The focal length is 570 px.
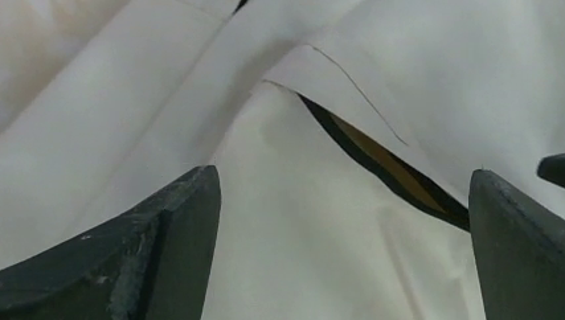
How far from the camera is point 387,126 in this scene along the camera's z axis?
0.762 ft

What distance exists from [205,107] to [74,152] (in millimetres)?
52

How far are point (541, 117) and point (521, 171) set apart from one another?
0.034 meters

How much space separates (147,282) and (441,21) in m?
0.229

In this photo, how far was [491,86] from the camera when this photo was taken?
0.291 metres

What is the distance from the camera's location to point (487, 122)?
0.944 ft

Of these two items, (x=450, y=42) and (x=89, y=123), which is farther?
(x=450, y=42)

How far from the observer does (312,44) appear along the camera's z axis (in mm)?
234

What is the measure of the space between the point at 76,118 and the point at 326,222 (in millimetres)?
106

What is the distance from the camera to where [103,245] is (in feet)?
0.318

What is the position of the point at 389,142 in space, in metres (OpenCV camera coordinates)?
(0.044, -0.007, 0.229)

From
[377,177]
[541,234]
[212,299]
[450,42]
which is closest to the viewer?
[541,234]

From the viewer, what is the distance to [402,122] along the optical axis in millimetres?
250

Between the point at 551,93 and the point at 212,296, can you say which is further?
the point at 551,93

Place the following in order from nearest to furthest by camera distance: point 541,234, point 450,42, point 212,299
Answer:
1. point 541,234
2. point 212,299
3. point 450,42

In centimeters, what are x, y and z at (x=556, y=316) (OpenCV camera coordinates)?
(4.2, 2.4, 8.6)

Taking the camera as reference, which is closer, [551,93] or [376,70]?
[376,70]

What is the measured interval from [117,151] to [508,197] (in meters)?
0.158

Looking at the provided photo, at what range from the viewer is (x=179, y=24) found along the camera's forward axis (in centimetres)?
24.5

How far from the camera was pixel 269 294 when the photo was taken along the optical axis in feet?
0.713

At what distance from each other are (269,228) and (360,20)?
108 millimetres

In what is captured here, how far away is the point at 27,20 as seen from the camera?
302 millimetres

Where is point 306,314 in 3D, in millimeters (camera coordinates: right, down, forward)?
(10, 58, 222)
